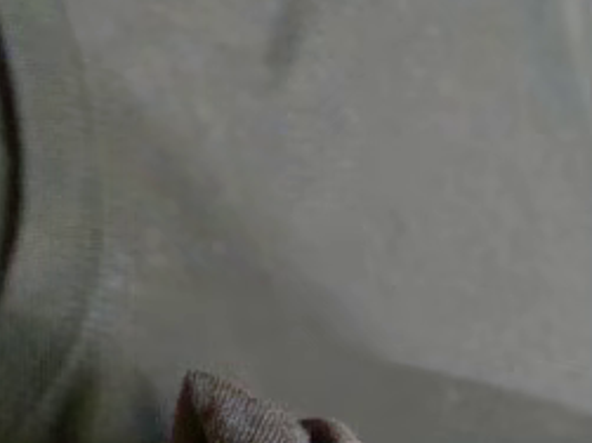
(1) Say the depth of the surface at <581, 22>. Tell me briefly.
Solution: From where the picture was taken, the surface at <581, 22> is about 0.405m away.
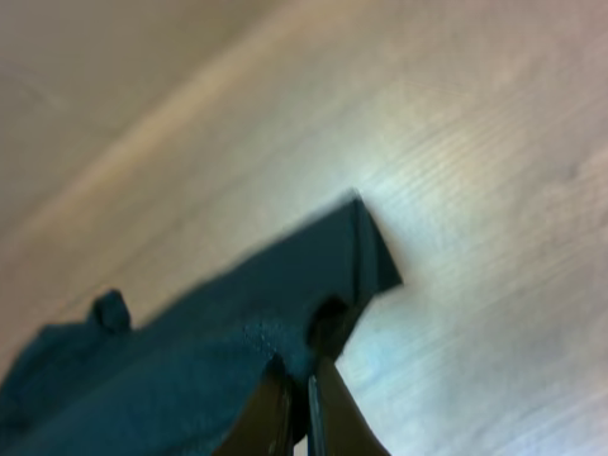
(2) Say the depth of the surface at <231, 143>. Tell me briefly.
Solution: From where the picture was taken, the surface at <231, 143> is about 0.526m away.
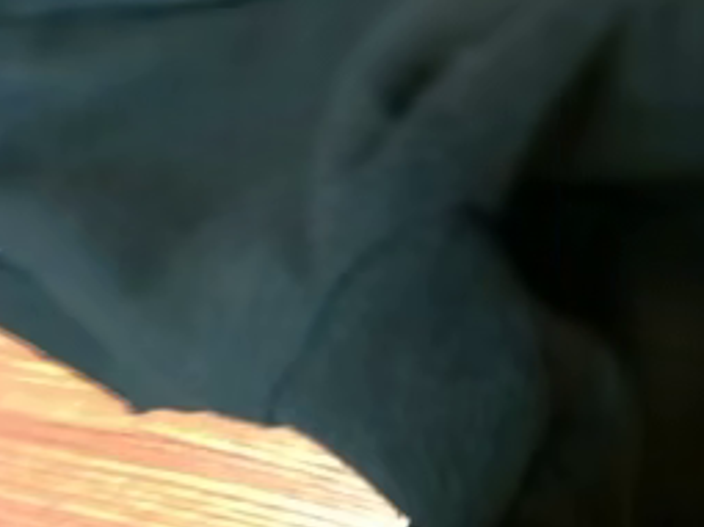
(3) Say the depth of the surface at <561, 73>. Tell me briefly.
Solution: From where the picture was taken, the surface at <561, 73> is about 0.259m away.
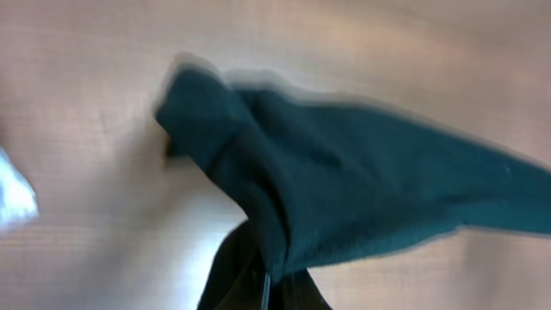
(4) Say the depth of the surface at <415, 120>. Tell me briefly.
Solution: From where the picture was taken, the surface at <415, 120> is about 0.495m away.
